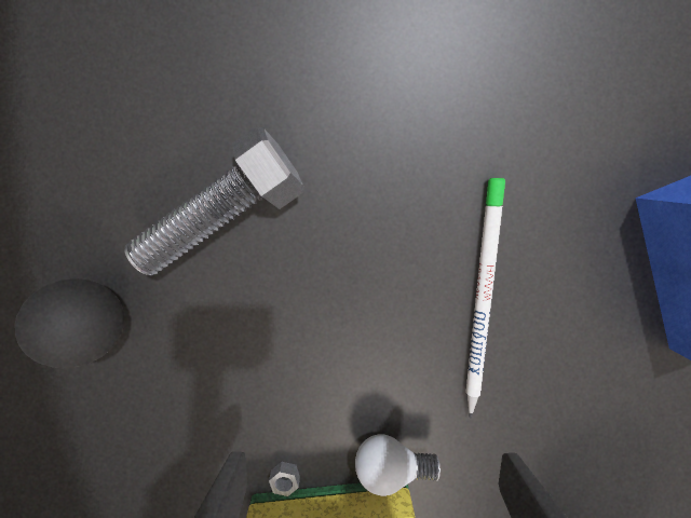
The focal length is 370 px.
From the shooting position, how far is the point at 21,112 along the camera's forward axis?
0.176m

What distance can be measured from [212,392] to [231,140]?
14.2 cm

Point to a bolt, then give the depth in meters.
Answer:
(219,202), 0.165 meters

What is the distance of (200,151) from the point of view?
0.182 meters

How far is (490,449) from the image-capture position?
230 millimetres

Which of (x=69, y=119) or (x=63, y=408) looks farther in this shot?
(x=63, y=408)

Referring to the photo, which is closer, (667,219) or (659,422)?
(667,219)

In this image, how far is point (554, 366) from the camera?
216 millimetres

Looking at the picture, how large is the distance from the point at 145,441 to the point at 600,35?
0.327 m

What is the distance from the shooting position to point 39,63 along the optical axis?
17.1cm

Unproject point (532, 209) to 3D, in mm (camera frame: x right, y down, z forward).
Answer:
(98, -26, 193)

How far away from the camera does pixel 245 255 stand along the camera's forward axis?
0.642ft

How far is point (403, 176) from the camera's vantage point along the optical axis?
0.187m

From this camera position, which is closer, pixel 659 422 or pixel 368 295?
pixel 368 295

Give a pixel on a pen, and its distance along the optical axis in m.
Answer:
(484, 288), 0.195 m

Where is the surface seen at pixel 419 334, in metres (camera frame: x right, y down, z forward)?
(0.042, 0.043, 0.209)

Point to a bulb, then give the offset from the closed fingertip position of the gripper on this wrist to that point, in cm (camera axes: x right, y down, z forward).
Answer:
(392,465), offset (1.6, 4.0, 7.3)

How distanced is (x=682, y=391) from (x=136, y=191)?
331 mm

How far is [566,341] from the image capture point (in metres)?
0.212

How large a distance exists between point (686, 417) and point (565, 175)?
174 millimetres

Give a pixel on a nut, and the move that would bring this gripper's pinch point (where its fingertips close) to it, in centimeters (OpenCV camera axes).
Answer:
(281,484), offset (-4.9, 6.8, 10.2)
